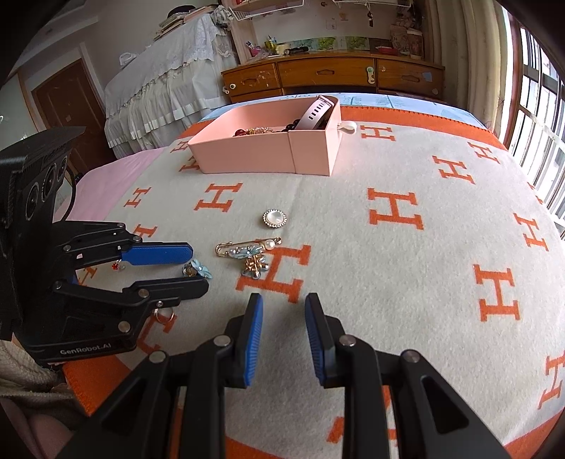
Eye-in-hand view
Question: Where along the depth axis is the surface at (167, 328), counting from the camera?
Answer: 5.4 in

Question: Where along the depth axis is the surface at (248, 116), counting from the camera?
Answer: 11.8 in

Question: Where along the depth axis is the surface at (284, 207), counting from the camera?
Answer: 7.4 in

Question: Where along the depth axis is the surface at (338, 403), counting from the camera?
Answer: 3.5 in

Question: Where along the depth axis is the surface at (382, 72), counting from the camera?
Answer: 27.0 in

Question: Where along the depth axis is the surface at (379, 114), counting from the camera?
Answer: 11.2 in

